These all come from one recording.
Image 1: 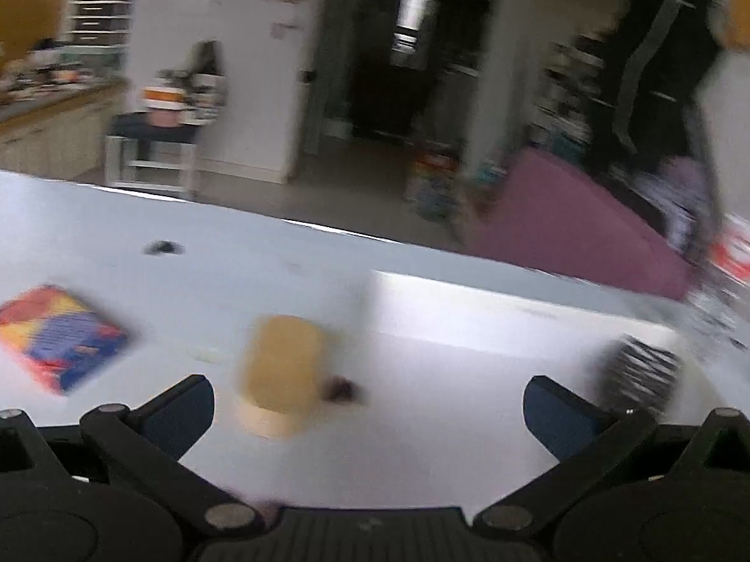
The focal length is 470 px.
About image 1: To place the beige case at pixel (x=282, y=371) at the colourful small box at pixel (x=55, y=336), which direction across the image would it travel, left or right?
left
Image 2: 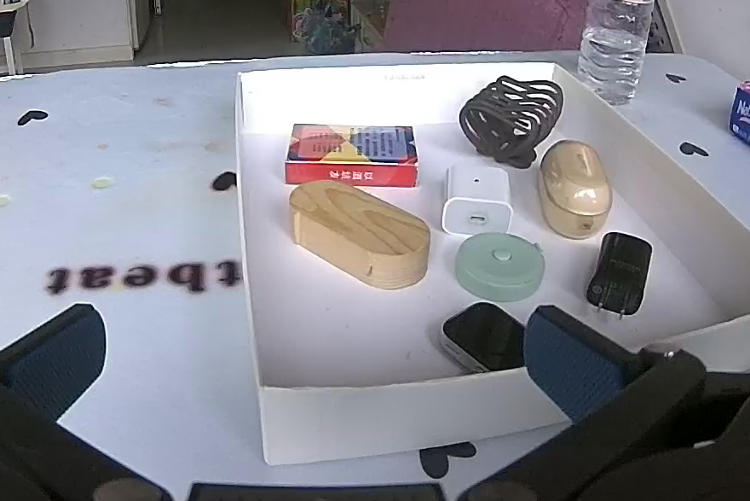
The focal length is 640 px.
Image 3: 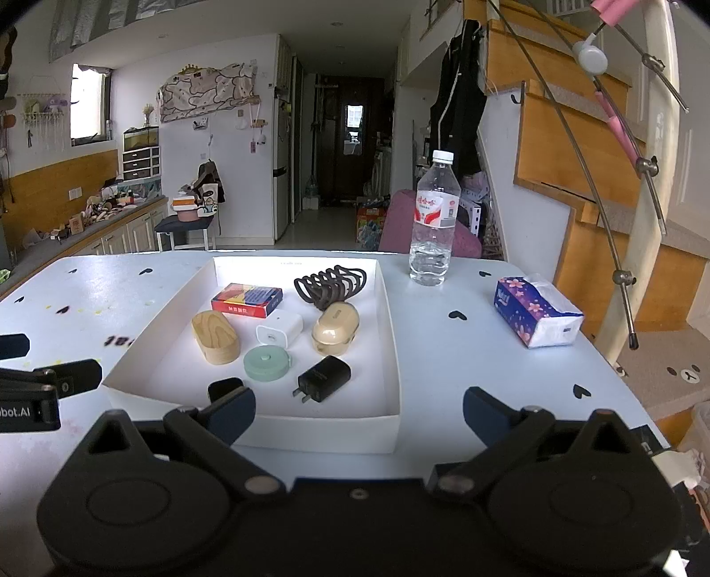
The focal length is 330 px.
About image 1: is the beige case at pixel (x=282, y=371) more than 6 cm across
no
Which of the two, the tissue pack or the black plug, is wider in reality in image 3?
the tissue pack
